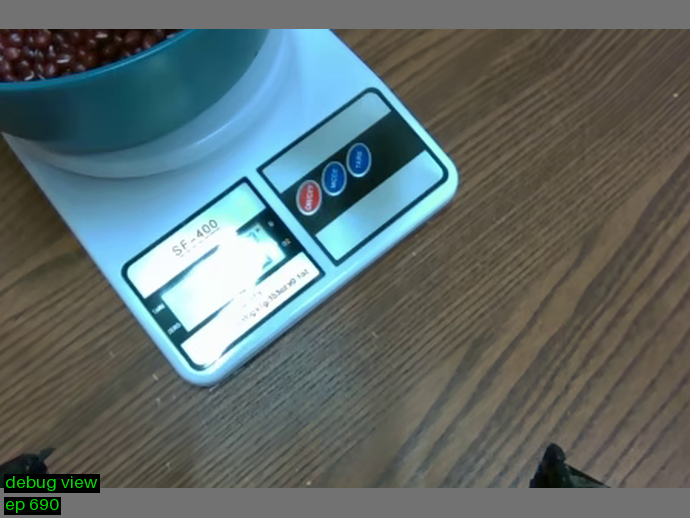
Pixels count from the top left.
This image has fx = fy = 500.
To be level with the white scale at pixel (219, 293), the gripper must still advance 0.120 m.
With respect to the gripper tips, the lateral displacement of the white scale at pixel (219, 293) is 0.032 m to the left.
